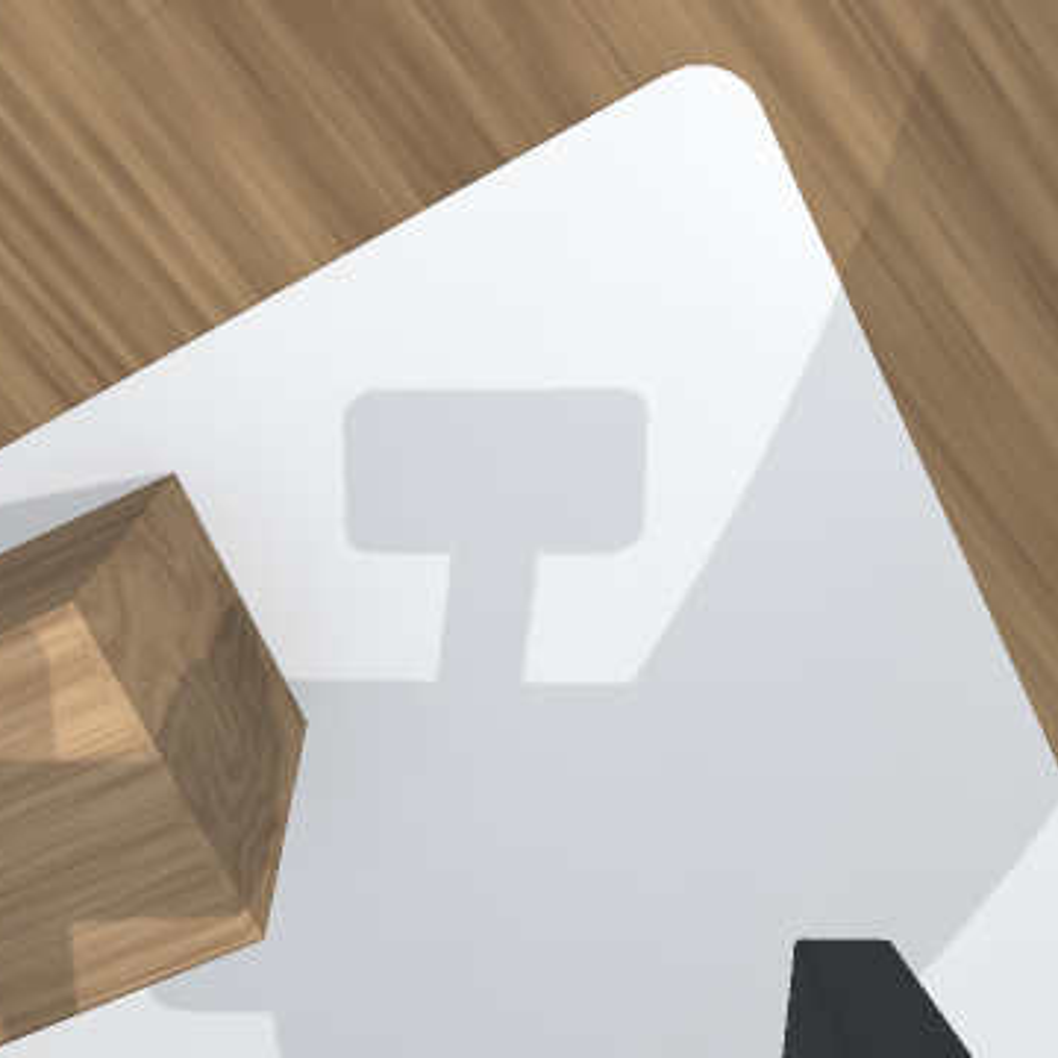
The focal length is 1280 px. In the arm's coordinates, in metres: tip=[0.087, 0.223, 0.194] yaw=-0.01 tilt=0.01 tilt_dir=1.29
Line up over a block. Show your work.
Block: pixel (1, 792)
Going straight down, the gripper lands at: (360, 536)
Gap right in the picture ≈ -0.043 m
Gap up in the picture ≈ -0.013 m
Picture right, in the arm's axes = (cos(yaw), sin(yaw)) = (cos(-0.01), sin(-0.01)) = (1.000, -0.010)
Picture up, in the arm's axes = (-sin(yaw), cos(yaw)) = (0.010, 1.000)
Move = gap right × picture right + gap up × picture up = -0.043 × (1.000, -0.010) + (-0.013) × (0.010, 1.000) = (-0.043, -0.013) m
New position = tip + move = (0.087, 0.223) + (-0.043, -0.013) = (0.044, 0.210) m
Length of the move = √((-0.043)² + (-0.013)²) = 0.045 m
Lined up before the move (within 0.02 m)? 0.045 ≥ 0.02, so no
